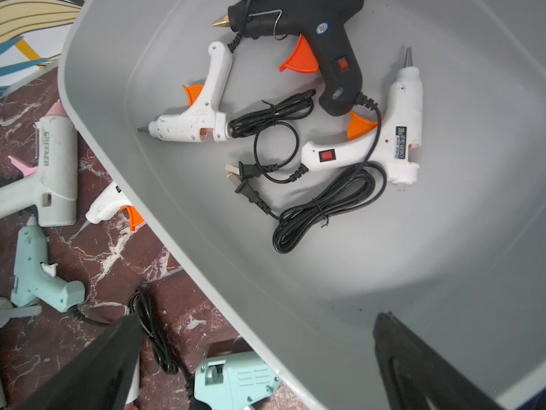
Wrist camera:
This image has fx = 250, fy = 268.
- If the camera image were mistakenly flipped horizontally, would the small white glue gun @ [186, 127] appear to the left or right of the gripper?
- Right
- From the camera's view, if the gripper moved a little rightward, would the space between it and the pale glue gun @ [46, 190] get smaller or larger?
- Larger
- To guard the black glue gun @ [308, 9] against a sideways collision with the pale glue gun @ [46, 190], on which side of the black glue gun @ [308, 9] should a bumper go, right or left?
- Left
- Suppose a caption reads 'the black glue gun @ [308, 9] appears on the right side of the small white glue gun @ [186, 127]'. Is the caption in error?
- No
